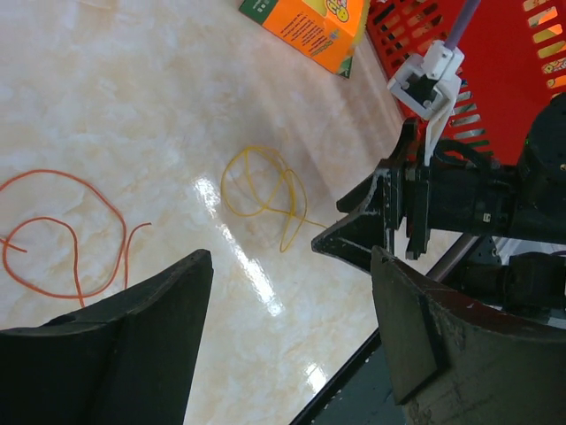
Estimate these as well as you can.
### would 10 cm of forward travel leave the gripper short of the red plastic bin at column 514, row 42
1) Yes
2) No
1

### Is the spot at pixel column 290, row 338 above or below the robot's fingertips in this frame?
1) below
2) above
1

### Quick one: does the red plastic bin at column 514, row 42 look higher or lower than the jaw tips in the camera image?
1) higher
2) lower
1

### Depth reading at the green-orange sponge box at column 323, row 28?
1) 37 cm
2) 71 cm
1

